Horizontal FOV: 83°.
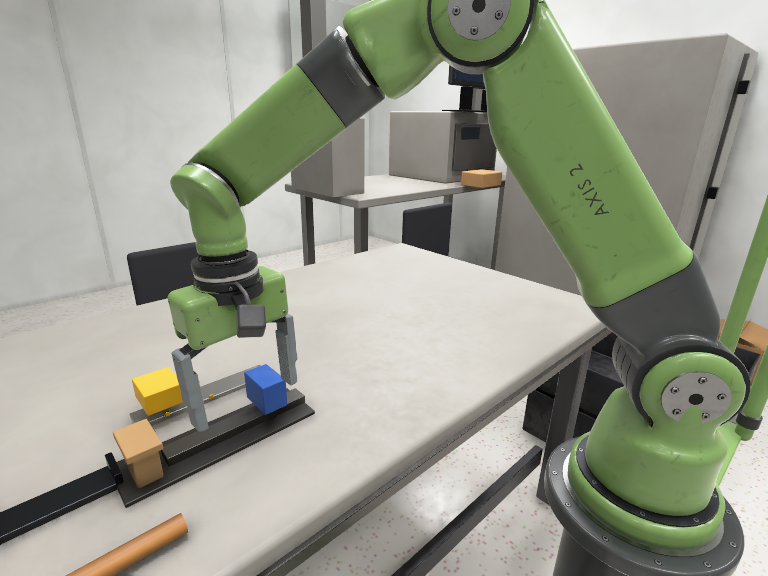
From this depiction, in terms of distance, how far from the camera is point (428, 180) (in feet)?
9.85

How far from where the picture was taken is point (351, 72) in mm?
328

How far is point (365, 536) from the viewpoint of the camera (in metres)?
1.43

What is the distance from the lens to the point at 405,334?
1.12m

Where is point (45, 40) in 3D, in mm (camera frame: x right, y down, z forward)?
(-2146, -1569, 2755)

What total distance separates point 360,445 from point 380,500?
0.300 feet

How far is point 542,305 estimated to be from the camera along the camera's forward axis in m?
1.32

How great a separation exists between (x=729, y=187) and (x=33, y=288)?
457.7 centimetres

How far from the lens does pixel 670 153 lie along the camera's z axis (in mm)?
2102

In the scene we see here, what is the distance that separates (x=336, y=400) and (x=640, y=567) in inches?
22.98

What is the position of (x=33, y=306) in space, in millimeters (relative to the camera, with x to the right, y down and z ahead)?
(-2473, 131, 3065)

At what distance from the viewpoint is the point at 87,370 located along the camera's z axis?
3.084 feet

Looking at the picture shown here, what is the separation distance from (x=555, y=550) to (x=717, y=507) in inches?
48.35

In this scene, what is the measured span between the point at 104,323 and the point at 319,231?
3.53 metres

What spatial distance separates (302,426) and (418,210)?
1.90 metres

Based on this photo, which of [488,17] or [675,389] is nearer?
[488,17]

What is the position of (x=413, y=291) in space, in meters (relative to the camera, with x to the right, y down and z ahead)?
(0.095, 0.011, 1.405)

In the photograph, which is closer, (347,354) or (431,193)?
(347,354)

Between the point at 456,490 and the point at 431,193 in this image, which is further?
the point at 431,193

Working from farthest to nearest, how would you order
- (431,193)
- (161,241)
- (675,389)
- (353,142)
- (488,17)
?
(161,241) > (431,193) > (353,142) > (675,389) > (488,17)

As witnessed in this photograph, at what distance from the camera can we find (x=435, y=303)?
1.32m

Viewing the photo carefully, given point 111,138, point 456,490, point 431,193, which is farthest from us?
point 111,138

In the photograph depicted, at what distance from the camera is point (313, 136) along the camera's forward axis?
362 mm
